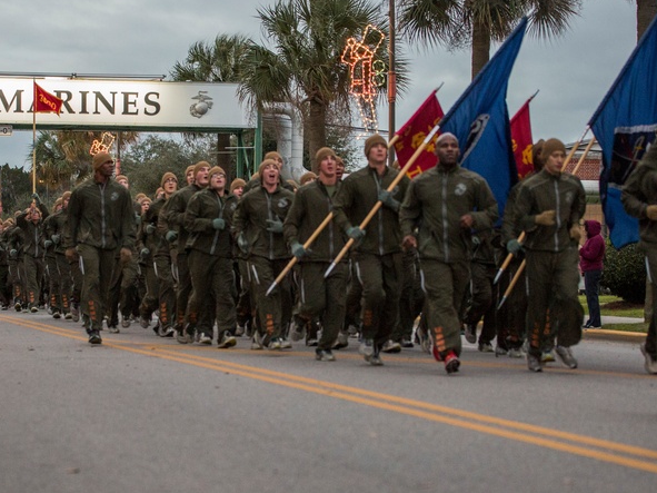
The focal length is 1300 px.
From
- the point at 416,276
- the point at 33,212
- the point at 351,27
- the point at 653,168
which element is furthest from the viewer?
the point at 351,27

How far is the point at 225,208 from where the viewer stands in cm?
1485

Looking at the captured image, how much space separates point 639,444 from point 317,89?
2609 centimetres

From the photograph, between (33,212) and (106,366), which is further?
(33,212)

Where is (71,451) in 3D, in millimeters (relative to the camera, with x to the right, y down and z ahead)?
(-1348, 1074, 6794)

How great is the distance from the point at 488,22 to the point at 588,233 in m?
9.06

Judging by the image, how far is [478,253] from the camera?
525 inches

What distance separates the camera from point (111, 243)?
14.4 meters

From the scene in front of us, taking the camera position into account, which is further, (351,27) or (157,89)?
(157,89)

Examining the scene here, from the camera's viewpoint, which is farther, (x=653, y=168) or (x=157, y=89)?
(x=157, y=89)

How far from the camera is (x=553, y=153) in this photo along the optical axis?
1120 centimetres

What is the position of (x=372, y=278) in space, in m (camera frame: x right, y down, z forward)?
(0.41, 0.29, 11.91)

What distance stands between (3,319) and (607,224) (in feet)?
40.3

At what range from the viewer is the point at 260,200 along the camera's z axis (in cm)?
1388

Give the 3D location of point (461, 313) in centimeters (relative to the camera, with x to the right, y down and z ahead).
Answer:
(130, 65, 1277)

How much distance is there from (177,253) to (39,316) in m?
8.47

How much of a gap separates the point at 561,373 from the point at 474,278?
2.62m

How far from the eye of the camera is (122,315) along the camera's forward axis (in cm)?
1963

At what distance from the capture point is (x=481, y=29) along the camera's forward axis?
27.4 metres

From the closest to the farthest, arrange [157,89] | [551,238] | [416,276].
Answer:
1. [551,238]
2. [416,276]
3. [157,89]

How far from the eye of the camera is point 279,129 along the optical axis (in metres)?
40.4

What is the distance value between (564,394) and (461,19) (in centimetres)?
1999

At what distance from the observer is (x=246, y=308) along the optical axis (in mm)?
16528
